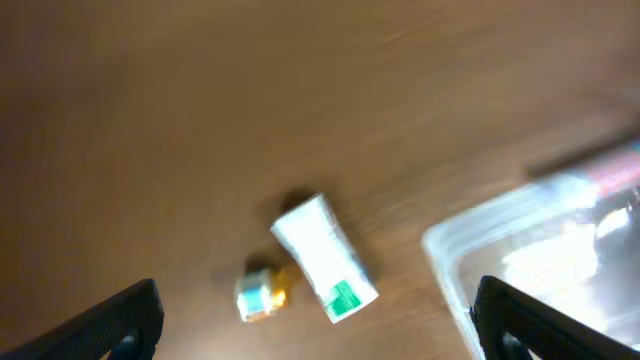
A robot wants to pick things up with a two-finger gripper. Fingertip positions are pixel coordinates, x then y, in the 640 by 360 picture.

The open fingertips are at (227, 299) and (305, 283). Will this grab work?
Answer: Yes

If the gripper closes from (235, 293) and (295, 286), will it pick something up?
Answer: Yes

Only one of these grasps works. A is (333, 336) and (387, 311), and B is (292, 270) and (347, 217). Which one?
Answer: B

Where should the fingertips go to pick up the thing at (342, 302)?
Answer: [[299, 270], [353, 239]]

